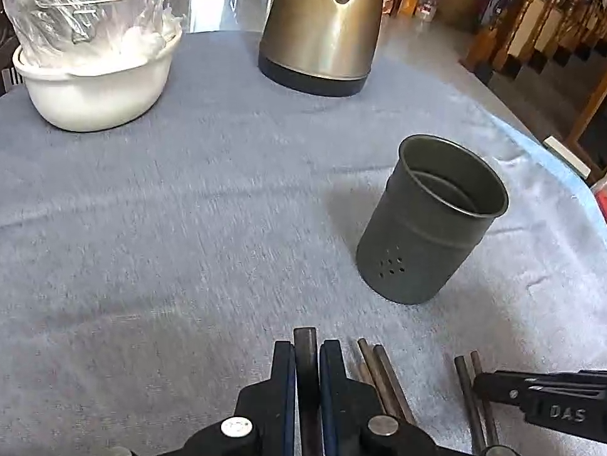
- Say the depth of the white bowl at [94, 85]. Give it in meters.
- 0.279 m
- Of the two, the grey holed cup at [430, 231] and the brass kettle at [323, 17], which is closest to the camera?
- the grey holed cup
- In this image, is the grey holed cup at [430, 231] narrower than 0.04 m? (Y/N)
- N
- What's the distance to the grey tablecloth at [113, 275] from the camera position? Give it in meters.
- 0.238 m
